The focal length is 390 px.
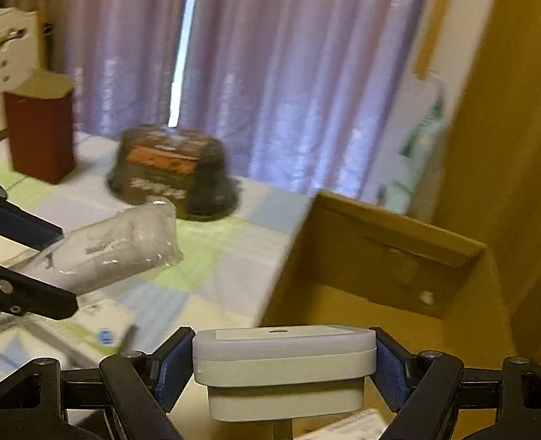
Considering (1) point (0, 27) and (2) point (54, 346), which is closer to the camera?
(2) point (54, 346)

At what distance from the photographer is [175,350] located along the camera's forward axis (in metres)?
0.11

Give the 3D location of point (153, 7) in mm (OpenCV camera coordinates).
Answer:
(-454, -823, 1341)

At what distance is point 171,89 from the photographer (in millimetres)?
1492

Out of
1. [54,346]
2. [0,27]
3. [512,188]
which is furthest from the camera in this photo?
[0,27]

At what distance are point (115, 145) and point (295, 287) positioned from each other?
435 millimetres

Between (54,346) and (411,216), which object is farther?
(411,216)

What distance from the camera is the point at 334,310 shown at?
46.1 centimetres

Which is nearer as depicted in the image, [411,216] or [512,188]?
[411,216]

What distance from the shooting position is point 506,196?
1.917ft

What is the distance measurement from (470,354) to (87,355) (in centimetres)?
37.0

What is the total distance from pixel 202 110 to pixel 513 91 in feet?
4.08

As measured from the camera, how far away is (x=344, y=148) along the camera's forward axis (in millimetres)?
1454

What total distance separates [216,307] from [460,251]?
0.28 metres

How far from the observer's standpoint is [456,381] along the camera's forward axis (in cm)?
7.8

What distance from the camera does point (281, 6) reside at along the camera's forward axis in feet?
4.18

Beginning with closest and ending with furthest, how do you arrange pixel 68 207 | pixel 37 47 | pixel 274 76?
pixel 68 207, pixel 37 47, pixel 274 76

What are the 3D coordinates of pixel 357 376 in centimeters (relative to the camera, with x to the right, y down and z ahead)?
(2.5, 4.6, 10.9)

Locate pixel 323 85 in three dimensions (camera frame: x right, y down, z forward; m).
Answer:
(0.186, -0.481, 1.364)

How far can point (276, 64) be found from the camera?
4.572 ft

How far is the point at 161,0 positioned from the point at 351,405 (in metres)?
1.56

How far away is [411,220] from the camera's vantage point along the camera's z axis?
1.345 feet

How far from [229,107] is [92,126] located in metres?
0.66
